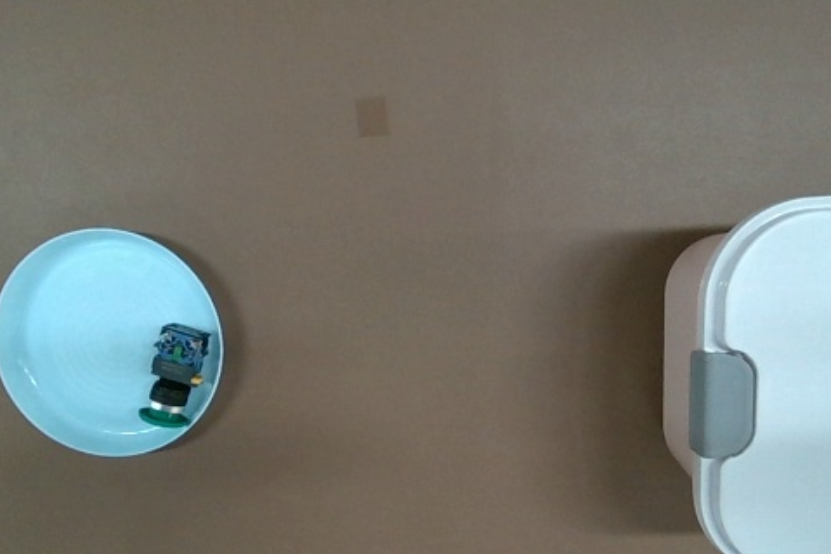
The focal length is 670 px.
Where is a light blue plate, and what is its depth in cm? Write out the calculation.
Position in the image: (84, 306)
Opposite edges: (108, 230), (108, 455)
Size in pixels = 455 − 230 = 225 px
Actual size ≈ 18.5 cm
Distance = focal length × actual size ÷ size in pixels = 670 × 18.5 ÷ 225 = 55.1 cm
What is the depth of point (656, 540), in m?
0.572
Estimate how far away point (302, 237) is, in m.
0.540
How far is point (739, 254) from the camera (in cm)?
38.5
